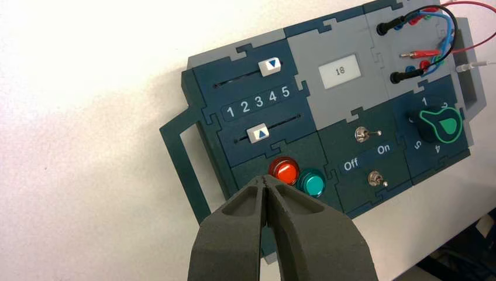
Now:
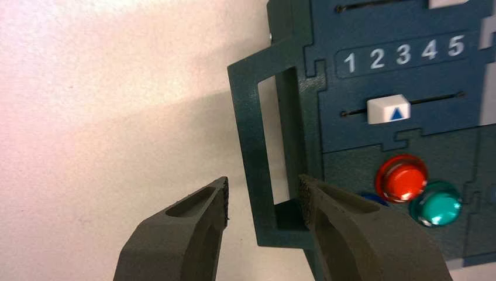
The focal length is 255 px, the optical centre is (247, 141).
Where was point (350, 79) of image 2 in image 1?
[233, 121]
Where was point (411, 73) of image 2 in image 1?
[267, 110]
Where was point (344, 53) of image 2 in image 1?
[225, 107]
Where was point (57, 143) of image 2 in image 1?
[36, 216]
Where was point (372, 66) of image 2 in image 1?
[244, 111]
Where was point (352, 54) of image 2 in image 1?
[230, 107]
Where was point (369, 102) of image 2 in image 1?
[247, 131]
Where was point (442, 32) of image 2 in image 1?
[275, 86]
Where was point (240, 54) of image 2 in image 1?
[170, 120]
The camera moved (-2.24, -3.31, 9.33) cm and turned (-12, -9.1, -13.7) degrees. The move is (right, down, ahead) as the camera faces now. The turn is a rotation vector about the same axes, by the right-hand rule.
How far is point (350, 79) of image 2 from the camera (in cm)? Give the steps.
Same point in image 1: (233, 121)
Lens distortion: small
Without the rotation = (233, 121) rotated by (12, 9.1, 13.7) degrees = (286, 68)
Disparity in x = 286 - 350 = -64 px
Pixels from centre = 286 - 247 = 39 px
Depth = (focal length * move right - pixels from centre * move ahead) / disparity = (255 * (-2.24) - 39 * 9.33) / (-64) = (-571.2 - 363.87) / (-64) = -935.07 / (-64) = 14.6 cm
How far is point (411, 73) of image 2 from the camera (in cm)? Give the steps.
Same point in image 1: (267, 110)
Lens distortion: small
Without the rotation = (267, 110) rotated by (12, 9.1, 13.7) degrees = (324, 64)
Disparity in x = 324 - 411 = -87 px
Pixels from centre = 324 - 247 = 77 px
Depth = (focal length * move right - pixels from centre * move ahead) / disparity = (255 * (-2.24) - 77 * 9.33) / (-87) = (-571.2 - 718.41) / (-87) = -1289.61 / (-87) = 14.8 cm
